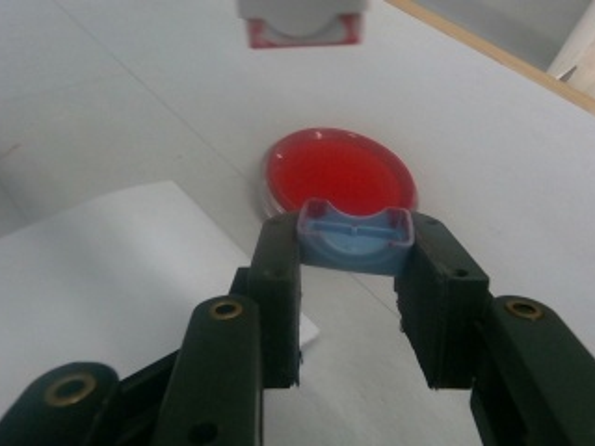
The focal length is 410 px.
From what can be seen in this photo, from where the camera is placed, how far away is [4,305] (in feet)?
0.453

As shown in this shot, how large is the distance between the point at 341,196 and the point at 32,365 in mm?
134

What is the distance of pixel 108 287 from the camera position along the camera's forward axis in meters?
0.148

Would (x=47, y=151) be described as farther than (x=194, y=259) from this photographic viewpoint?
Yes

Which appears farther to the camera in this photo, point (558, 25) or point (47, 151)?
point (558, 25)

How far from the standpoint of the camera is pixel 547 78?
41.9cm

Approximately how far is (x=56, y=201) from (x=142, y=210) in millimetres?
39

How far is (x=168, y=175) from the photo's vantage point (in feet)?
0.655

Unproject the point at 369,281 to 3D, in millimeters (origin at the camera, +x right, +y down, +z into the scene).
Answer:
(32, 26, 178)

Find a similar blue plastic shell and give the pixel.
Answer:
(354, 238)

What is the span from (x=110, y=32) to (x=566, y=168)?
324 millimetres

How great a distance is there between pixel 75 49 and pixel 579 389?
0.990 ft

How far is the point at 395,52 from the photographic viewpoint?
33.8 cm

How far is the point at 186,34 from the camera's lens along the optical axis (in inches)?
11.62

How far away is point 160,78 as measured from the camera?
25.2 cm

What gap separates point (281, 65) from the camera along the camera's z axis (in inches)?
11.37

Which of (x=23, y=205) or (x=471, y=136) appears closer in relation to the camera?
(x=23, y=205)

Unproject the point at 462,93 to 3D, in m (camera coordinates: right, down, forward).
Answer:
(0.129, -0.101, 0.311)
